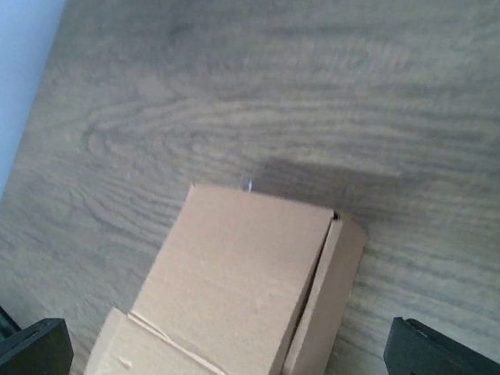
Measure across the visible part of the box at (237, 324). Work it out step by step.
True size ~ 12.6 cm
Edges: (141, 292), (329, 355)
Apparent size = sqrt((329 - 141)**2 + (355 - 292)**2) = 198 px
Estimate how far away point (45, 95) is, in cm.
58.4
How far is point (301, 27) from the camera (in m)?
0.298
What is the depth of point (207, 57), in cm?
36.2
